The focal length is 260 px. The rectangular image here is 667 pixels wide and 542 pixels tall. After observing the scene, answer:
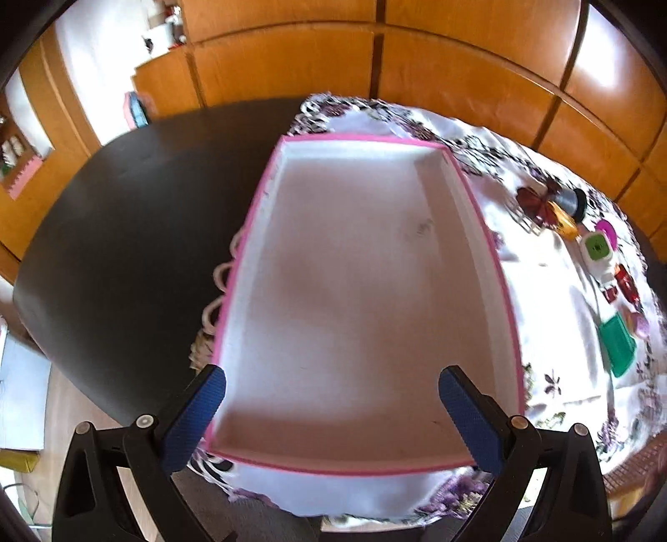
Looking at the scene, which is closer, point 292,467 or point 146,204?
point 292,467

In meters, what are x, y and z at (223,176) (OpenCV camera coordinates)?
(-0.130, -0.137, 0.265)

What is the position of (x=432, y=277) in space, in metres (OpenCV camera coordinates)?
(0.080, -0.011, 0.190)

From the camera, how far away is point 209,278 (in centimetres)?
19.7

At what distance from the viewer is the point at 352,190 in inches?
9.30

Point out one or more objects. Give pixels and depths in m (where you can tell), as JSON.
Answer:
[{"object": "pink-rimmed box", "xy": [496, 267], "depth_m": 0.163}, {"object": "embroidered cloth", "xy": [555, 267]}, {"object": "dark desk", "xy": [125, 234], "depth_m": 0.233}]

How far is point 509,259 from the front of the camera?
0.664ft

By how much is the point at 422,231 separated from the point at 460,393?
16.1cm

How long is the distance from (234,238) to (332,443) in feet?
0.60

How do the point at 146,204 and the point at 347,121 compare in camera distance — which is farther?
the point at 347,121

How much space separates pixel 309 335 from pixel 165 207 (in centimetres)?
23.9

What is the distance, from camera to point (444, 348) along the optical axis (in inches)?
6.46

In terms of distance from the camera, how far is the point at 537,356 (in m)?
0.16

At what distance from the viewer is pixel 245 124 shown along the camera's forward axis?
338 millimetres

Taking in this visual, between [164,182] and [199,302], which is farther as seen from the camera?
[164,182]

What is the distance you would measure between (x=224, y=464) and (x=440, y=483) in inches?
5.82

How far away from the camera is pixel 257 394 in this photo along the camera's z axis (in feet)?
0.50

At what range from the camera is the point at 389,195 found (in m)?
0.23
